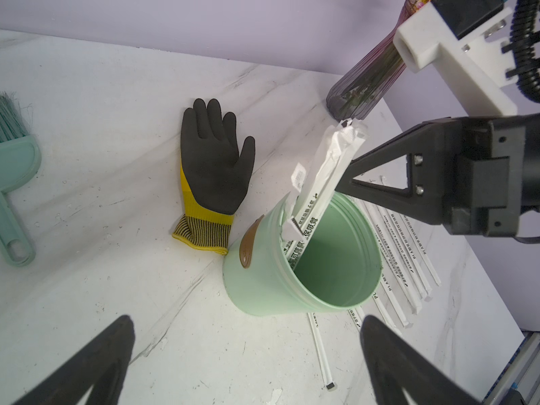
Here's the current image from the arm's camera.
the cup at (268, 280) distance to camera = 20.2 centimeters
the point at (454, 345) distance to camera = 44.6 centimeters
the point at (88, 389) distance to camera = 6.4 centimeters
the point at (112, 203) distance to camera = 26.7 centimeters
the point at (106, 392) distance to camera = 7.5 centimeters
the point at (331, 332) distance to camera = 34.2 centimeters
